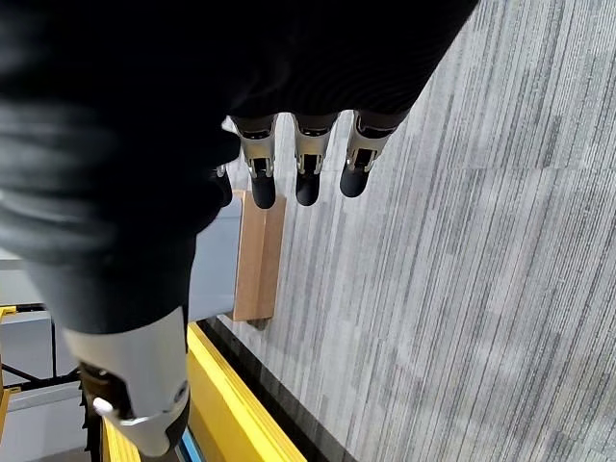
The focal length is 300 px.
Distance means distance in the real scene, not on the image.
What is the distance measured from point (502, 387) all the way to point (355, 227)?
40.0 cm

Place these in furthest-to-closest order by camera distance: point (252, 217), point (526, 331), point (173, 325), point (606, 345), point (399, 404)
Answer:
point (252, 217)
point (399, 404)
point (526, 331)
point (606, 345)
point (173, 325)

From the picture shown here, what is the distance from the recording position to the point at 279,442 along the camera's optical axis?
667 millimetres

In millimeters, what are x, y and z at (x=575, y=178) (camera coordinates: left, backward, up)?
(-390, -419, 93)

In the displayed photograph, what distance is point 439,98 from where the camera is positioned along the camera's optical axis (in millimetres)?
552

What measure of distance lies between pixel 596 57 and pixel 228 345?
1206mm

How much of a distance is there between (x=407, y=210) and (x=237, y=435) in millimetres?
667

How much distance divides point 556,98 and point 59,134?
595 mm

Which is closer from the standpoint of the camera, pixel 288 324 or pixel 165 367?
pixel 165 367

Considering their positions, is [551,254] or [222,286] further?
[222,286]

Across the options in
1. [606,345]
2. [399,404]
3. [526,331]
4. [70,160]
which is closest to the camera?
[70,160]

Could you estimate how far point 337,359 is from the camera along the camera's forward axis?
77.6cm

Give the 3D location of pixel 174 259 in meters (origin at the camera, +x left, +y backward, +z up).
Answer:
(0.025, -0.064, -0.003)

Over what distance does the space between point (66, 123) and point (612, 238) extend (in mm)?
569

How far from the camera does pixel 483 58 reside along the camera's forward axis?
0.497m

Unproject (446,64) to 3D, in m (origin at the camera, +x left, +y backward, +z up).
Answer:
(-0.271, -0.541, 0.321)

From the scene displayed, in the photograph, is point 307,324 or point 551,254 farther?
point 307,324

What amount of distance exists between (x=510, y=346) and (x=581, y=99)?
1.224 feet

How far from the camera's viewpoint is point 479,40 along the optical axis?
1.639 feet

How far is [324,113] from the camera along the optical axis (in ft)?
0.296

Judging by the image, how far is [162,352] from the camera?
7.2 cm

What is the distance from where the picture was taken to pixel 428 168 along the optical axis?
0.572m

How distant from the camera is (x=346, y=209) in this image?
72.7cm
